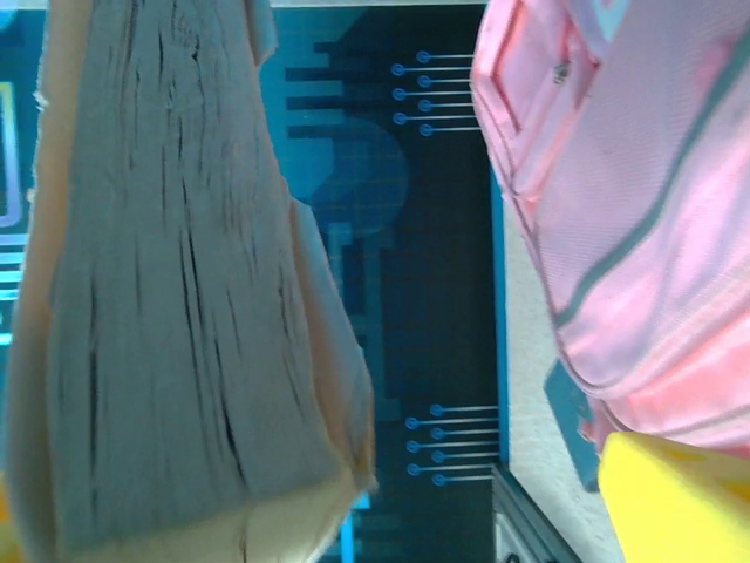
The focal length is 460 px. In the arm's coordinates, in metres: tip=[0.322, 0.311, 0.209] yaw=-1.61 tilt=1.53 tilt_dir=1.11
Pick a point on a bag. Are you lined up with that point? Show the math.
Bag: pixel (634, 211)
Spot straight below the gripper: right of the picture
Gap right in the picture ≈ -0.118 m
Gap up in the picture ≈ 0.064 m
Picture right, in the arm's axes = (cos(yaw), sin(yaw)) = (cos(-1.61), sin(-1.61)) = (-0.039, -0.999)
Picture up, in the arm's axes = (-sin(yaw), cos(yaw)) = (0.999, -0.039)
Move = gap right × picture right + gap up × picture up = -0.118 × (-0.039, -0.999) + 0.064 × (0.999, -0.039) = (0.069, 0.115) m
Target = tip + move = (0.322, 0.311) + (0.069, 0.115) = (0.391, 0.426) m
Length of the move = √(0.069² + 0.115²) = 0.134 m
Lined up (within 0.02 m)? 0.134 ≥ 0.02, so no
